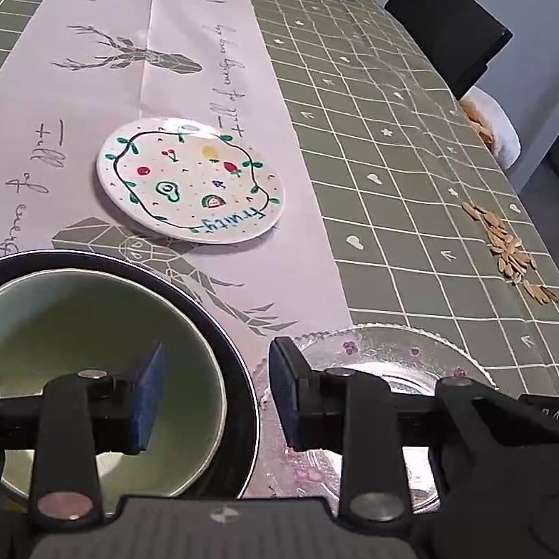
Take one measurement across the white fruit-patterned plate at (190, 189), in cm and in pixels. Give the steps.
Actual size ~ 14.7 cm
Opposite edges: (104, 140), (274, 225)
Apparent size = sqrt((274 - 104)**2 + (225 - 140)**2) = 190 px
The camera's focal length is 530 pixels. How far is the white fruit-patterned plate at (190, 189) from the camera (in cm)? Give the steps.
Distance from the camera = focal length * actual size / apparent size = 530 * 14.7 / 190 = 41.0 cm
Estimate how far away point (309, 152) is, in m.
0.502
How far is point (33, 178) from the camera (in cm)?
37.1
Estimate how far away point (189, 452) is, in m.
0.180
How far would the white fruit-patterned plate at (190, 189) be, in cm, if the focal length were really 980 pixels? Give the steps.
Distance from the camera = focal length * actual size / apparent size = 980 * 14.7 / 190 = 75.8 cm
